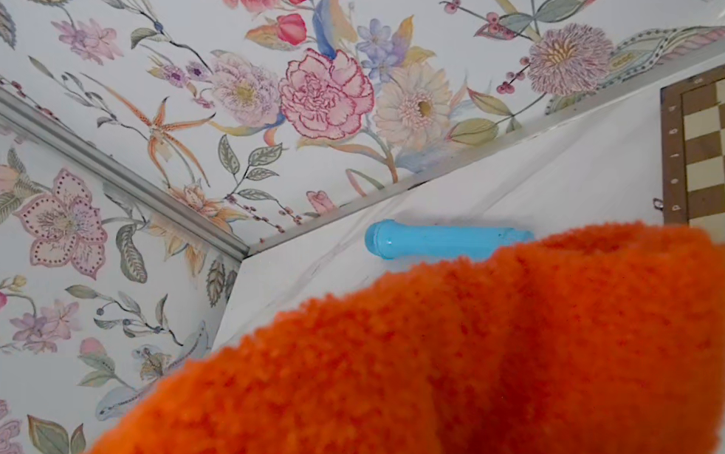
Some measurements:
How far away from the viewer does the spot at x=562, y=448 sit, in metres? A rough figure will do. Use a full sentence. The depth of the spot at x=562, y=448 is 0.08 m.
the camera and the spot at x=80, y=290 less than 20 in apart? No.
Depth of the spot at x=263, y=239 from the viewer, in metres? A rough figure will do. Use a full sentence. The estimated depth of the spot at x=263, y=239 from the camera is 1.02 m.
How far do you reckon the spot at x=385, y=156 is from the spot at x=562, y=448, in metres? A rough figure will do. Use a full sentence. Measured in 3D, the distance from the spot at x=385, y=156 to the spot at x=562, y=448 is 0.69 m.
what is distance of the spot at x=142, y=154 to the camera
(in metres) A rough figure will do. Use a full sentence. In this image, the depth of the spot at x=142, y=154 is roughly 0.89 m.
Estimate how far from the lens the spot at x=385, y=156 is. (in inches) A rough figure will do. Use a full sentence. The estimated depth of the spot at x=385, y=156 from the camera is 29 in.
